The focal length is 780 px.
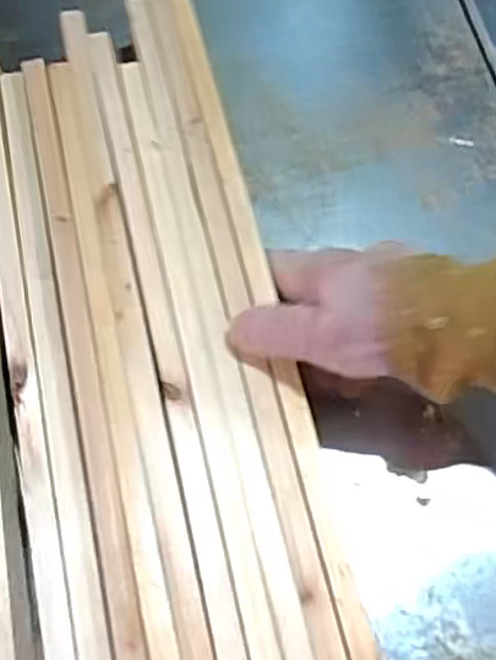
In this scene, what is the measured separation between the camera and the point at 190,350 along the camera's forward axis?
426mm

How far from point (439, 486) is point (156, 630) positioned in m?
0.174

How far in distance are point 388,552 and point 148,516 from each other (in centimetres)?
13.3

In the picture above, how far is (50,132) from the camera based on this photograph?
499 millimetres

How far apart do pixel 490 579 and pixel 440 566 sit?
2.7cm

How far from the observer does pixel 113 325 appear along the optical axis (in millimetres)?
429

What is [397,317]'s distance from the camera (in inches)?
14.73

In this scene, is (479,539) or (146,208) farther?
(146,208)

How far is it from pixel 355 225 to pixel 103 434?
0.730ft

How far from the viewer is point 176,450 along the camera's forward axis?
1.333ft

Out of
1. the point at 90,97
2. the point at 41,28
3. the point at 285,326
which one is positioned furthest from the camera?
the point at 41,28

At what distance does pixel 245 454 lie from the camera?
0.407 meters

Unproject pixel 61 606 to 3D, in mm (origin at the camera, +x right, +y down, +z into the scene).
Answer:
(-91, 135, 371)

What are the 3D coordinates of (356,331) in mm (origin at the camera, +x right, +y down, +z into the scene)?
(53, 1, 383)

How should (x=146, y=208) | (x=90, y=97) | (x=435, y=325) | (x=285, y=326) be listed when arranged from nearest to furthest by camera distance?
(x=435, y=325), (x=285, y=326), (x=146, y=208), (x=90, y=97)

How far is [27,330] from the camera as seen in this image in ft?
1.400

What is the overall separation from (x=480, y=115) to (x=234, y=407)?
0.290 metres

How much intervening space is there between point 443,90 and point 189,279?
10.01 inches

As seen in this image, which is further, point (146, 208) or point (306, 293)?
point (146, 208)

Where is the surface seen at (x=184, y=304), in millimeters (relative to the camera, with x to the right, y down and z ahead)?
(-36, -14, 437)

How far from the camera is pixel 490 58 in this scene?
583 millimetres

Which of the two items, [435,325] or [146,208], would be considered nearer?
[435,325]

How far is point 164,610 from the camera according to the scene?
14.57 inches
